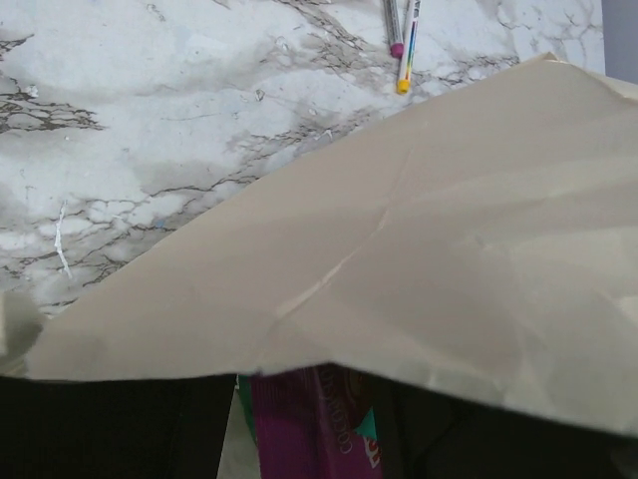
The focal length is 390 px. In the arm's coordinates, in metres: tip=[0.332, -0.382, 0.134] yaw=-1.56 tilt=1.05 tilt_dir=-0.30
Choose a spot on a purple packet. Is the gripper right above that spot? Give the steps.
Purple packet: at (299, 429)
Going straight down, the gripper lands at: (224, 289)
Gap right in the image ≈ 0.001 m
Gap up in the image ≈ -0.053 m
Image right, in the arm's axes = (cos(yaw), sin(yaw)) = (cos(-1.56), sin(-1.56)) = (0.011, -1.000)
Image up, in the arm's axes = (-sin(yaw), cos(yaw)) = (1.000, 0.011)
Move = gap right · image right + gap up · image up = 0.001 · (0.011, -1.000) + (-0.053) · (1.000, 0.011) = (-0.053, -0.002) m
Target = tip + move = (0.332, -0.382) + (-0.053, -0.002) = (0.279, -0.384) m
Length of the move = √((-0.053)² + (-0.002)²) = 0.053 m
Lined up (within 0.02 m)? 0.053 ≥ 0.02, so no
